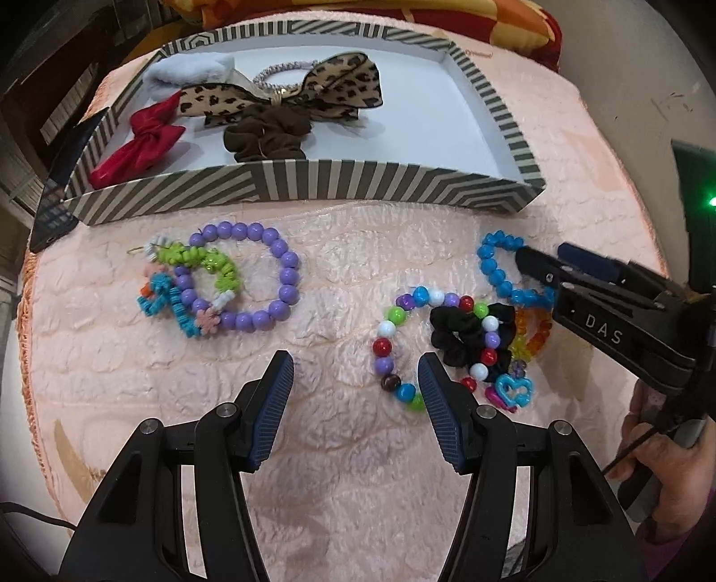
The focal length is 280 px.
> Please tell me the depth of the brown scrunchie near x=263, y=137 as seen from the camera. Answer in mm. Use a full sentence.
Seen from the camera, the brown scrunchie near x=263, y=137 lies at a depth of 136 millimeters.
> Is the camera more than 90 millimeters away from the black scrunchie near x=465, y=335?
Yes
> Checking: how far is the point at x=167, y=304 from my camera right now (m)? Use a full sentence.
The point at x=167, y=304 sits 0.12 meters from the camera.
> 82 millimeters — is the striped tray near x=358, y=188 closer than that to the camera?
No
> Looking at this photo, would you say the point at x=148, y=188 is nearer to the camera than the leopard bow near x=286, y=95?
Yes
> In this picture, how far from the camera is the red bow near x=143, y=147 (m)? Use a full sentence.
The depth of the red bow near x=143, y=147 is 0.12 meters.
